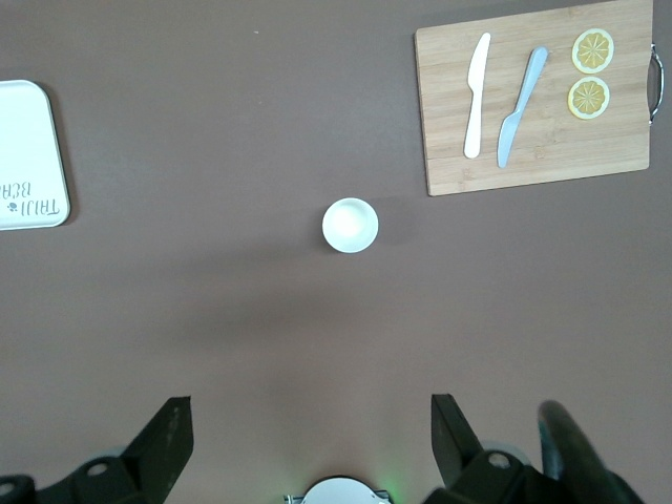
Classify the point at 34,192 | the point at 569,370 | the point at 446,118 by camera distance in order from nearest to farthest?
the point at 446,118 → the point at 34,192 → the point at 569,370

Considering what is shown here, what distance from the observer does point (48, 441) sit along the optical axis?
2.374 ft

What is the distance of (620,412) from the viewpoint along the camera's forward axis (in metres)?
0.694

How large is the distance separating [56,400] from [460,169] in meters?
0.788

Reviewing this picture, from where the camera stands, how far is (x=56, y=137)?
2.046 ft

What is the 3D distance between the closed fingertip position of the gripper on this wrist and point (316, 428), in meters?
0.600

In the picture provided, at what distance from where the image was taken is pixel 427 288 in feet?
2.164

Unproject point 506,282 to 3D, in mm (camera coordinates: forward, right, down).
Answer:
(656, 272, 47)

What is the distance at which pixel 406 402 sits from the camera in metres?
0.697

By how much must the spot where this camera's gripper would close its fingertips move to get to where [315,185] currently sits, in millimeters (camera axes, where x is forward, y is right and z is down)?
(470, -25, -166)

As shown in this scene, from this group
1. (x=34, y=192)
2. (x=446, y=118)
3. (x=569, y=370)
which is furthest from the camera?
(x=569, y=370)

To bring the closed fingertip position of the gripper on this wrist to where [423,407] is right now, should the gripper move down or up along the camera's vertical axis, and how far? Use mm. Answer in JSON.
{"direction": "down", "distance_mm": 207}

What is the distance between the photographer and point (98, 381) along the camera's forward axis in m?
0.701

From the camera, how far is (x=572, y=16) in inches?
22.62

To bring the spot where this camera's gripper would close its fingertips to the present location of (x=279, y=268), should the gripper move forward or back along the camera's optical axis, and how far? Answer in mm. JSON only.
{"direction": "forward", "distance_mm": 494}

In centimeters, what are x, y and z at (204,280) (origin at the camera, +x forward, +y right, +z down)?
(66.4, -21.9, 4.5)

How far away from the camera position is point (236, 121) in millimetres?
618

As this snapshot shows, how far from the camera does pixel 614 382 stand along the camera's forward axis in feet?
2.243

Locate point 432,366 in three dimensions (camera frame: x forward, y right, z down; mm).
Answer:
(684, 158, 191)

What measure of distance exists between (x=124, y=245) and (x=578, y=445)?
0.690m

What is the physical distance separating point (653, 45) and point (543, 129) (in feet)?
0.638

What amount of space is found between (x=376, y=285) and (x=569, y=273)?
1.024ft

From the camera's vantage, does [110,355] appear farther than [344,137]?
Yes

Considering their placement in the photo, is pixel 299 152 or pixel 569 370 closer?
pixel 299 152

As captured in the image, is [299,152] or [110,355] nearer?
[299,152]

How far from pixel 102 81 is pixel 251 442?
25.16 inches

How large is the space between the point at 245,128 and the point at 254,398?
1.473 feet
